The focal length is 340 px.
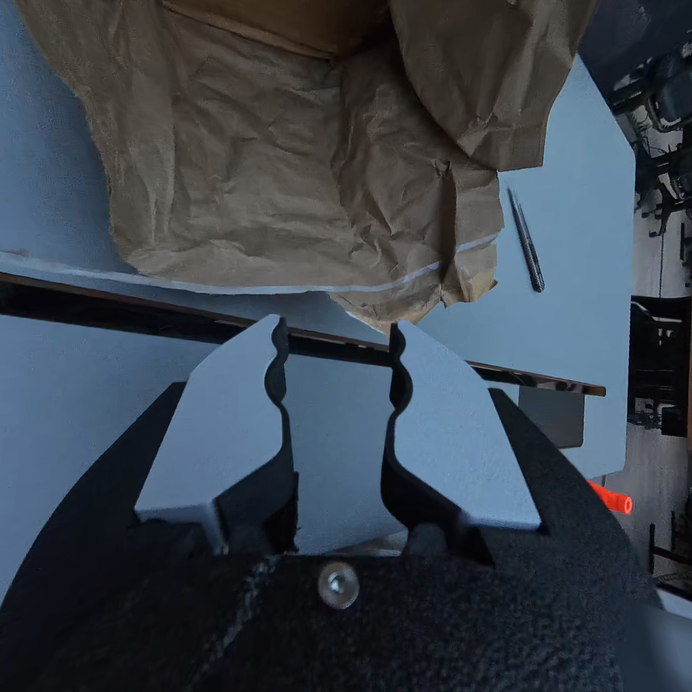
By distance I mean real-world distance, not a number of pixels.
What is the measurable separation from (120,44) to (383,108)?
6.21 inches

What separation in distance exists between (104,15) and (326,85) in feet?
0.60

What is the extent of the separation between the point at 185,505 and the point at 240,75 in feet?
0.91

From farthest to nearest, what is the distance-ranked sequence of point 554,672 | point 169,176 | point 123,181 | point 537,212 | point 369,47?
point 537,212
point 369,47
point 169,176
point 123,181
point 554,672

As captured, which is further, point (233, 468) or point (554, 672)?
point (233, 468)

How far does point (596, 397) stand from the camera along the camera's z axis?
26.36 inches

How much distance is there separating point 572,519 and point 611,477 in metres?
4.13

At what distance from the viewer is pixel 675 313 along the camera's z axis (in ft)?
6.35

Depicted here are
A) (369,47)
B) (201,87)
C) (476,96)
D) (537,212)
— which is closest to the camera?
(476,96)

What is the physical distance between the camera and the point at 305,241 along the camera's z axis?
22.1 cm

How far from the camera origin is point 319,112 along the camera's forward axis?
0.27 metres

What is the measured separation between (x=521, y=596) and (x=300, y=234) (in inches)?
8.39

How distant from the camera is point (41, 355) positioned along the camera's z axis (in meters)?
0.17

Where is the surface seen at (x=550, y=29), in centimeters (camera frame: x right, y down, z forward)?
(9.6, -14.8, 16.4)

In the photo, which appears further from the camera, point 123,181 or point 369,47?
point 369,47

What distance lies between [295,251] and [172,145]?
7.9cm

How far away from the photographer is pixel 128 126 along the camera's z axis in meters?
0.14

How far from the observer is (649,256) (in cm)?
401.6

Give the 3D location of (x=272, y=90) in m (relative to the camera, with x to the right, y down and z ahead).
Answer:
(-0.053, -0.182, 0.246)

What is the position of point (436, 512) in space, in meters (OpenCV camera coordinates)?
(0.017, 0.032, 0.064)

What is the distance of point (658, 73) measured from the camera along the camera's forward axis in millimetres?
2107

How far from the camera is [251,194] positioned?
214 millimetres

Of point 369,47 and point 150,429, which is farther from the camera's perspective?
point 369,47
